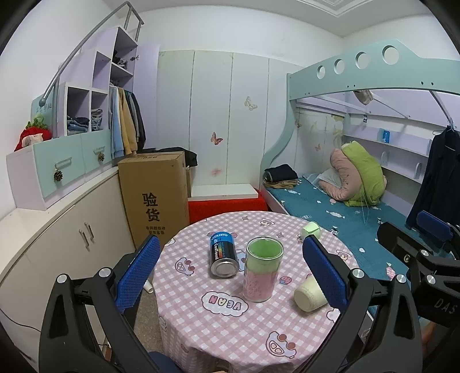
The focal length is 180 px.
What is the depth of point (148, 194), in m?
1.126
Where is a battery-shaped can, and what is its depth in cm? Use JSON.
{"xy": [223, 254], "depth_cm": 37.9}
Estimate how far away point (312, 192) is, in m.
1.683
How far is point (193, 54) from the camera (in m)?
1.433
